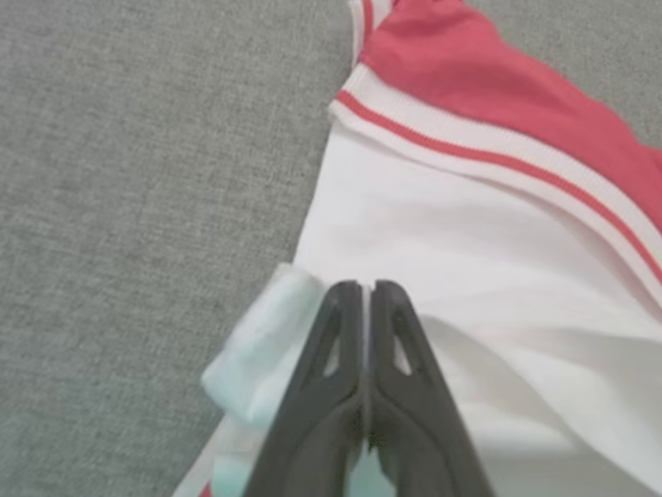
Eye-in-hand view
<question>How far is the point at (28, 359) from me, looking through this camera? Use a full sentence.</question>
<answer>Relative to the camera, the point at (28, 359) sits at a depth of 12.2 centimetres.</answer>
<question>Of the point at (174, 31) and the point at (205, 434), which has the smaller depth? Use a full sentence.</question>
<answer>Between the point at (174, 31) and the point at (205, 434), the one closer to the camera is the point at (205, 434).</answer>
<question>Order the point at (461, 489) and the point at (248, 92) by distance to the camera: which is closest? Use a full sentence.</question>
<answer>The point at (461, 489) and the point at (248, 92) differ in depth, and the closer of them is the point at (461, 489).</answer>
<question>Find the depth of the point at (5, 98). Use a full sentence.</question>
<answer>Along the camera's viewing axis, the point at (5, 98) is 14.4 centimetres out.</answer>
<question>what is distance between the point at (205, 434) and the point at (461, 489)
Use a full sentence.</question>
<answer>The distance of the point at (205, 434) from the point at (461, 489) is about 7.5 centimetres.</answer>
